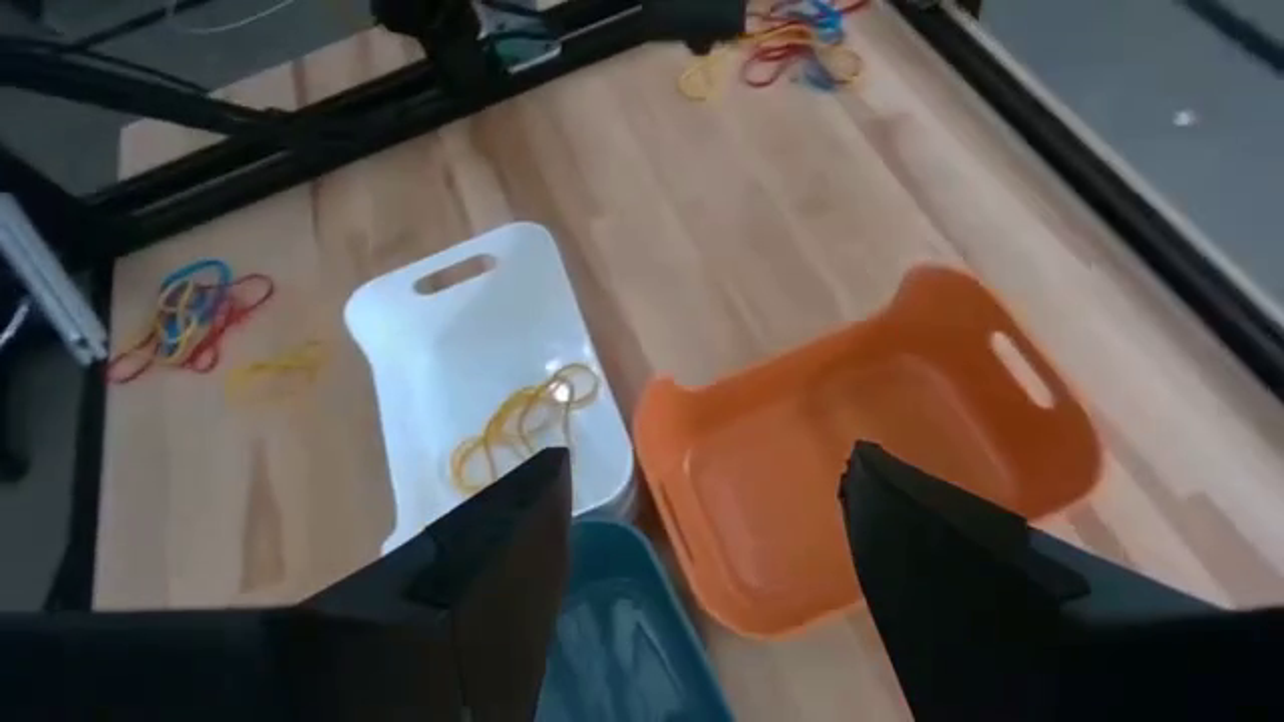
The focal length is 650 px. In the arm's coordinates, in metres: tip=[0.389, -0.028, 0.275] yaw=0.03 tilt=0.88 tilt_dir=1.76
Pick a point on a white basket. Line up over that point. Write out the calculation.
White basket: pixel (462, 343)
Going straight down, the gripper lands at: (766, 632)
Gap right in the picture ~ -0.203 m
Gap up in the picture ~ 0.201 m
Picture right, in the arm's axes = (cos(yaw), sin(yaw)) = (cos(0.03), sin(0.03)) = (1.000, 0.030)
Picture up, in the arm's axes = (-sin(yaw), cos(yaw)) = (-0.030, 1.000)
Move = gap right * picture right + gap up * picture up = -0.203 * (1.000, 0.030) + 0.201 * (-0.030, 1.000) = (-0.209, 0.195) m
Goal = tip + move = (0.389, -0.028) + (-0.209, 0.195) = (0.180, 0.167) m
Distance to move = sqrt((-0.209)**2 + 0.195**2) = 0.286 m
Lined up already (within 0.02 m)? 0.286 >= 0.02, so no
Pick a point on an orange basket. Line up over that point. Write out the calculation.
Orange basket: pixel (929, 382)
Going straight down, the gripper lands at: (766, 632)
Gap right in the picture ~ 0.110 m
Gap up in the picture ~ 0.150 m
Picture right, in the arm's axes = (cos(yaw), sin(yaw)) = (cos(0.03), sin(0.03)) = (1.000, 0.030)
Picture up, in the arm's axes = (-sin(yaw), cos(yaw)) = (-0.030, 1.000)
Move = gap right * picture right + gap up * picture up = 0.110 * (1.000, 0.030) + 0.150 * (-0.030, 1.000) = (0.105, 0.153) m
Goal = tip + move = (0.389, -0.028) + (0.105, 0.153) = (0.494, 0.125) m
Distance to move = sqrt(0.105**2 + 0.153**2) = 0.186 m
Lined up already (within 0.02 m)? 0.186 >= 0.02, so no
